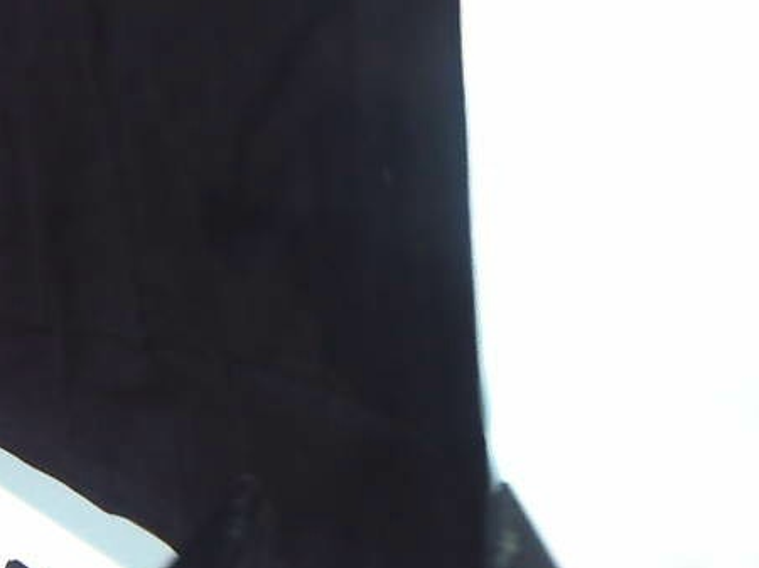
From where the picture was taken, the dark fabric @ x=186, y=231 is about 194 millimeters away.
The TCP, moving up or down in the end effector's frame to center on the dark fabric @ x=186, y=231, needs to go 24 millimeters down.
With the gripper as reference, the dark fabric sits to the left.
